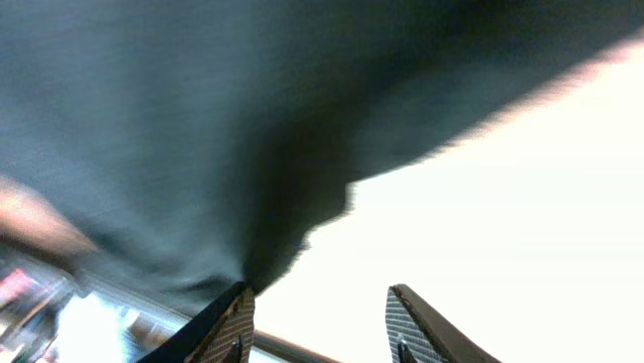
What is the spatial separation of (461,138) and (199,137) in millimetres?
114

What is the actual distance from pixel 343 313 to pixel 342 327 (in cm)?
2.7

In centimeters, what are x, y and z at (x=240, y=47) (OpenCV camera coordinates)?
(-2.8, -4.7, 11.7)

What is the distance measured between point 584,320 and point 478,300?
0.167 feet

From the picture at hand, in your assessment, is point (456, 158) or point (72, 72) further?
point (72, 72)

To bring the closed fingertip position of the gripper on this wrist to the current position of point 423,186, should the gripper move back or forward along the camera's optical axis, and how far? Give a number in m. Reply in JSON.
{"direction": "forward", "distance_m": 0.047}

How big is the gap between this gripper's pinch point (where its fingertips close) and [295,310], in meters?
0.187

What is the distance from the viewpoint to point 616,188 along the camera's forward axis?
0.382ft

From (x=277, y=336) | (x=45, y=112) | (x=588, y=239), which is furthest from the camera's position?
(x=277, y=336)

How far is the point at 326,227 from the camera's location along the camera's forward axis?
179mm

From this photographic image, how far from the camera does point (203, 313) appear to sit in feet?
0.235

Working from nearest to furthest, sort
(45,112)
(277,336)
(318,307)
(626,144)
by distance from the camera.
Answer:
(626,144) → (45,112) → (318,307) → (277,336)

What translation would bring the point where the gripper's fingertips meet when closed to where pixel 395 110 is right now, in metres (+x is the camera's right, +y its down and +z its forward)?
(0.028, -0.060, 0.023)

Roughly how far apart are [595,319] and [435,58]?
16.7 cm

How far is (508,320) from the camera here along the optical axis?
19.1 centimetres

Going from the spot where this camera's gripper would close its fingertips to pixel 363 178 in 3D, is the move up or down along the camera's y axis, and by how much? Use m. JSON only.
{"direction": "up", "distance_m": 0.035}

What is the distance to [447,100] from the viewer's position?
11.0 cm

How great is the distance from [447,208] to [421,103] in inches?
2.18

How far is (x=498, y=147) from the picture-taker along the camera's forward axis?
119mm

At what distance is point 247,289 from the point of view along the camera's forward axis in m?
0.089

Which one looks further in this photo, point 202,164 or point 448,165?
point 202,164

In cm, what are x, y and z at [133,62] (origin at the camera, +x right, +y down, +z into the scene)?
(-7.7, -4.9, 13.5)

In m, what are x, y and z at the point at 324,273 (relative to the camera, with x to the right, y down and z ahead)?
(0.004, 0.062, 0.215)

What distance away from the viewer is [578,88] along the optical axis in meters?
0.098

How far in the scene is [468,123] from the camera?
0.376ft

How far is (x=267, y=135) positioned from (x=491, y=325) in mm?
179

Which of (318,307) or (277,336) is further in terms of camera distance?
(277,336)
